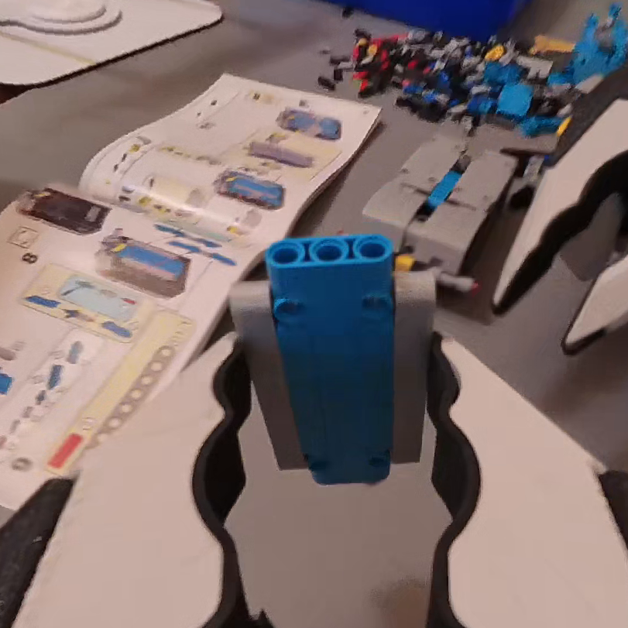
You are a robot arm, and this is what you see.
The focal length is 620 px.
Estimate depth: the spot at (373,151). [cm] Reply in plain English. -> From the viewpoint of this photo, the spot at (373,151) is 44.9 cm away.
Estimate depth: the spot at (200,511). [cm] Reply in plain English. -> From the viewpoint of this photo, the spot at (200,511) is 8.4 cm away.
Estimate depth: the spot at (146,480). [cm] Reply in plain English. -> From the viewpoint of this photo, the spot at (146,480) is 9.0 cm away.
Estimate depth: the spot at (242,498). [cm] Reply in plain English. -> From the viewpoint of this photo, the spot at (242,498) is 24.0 cm away.
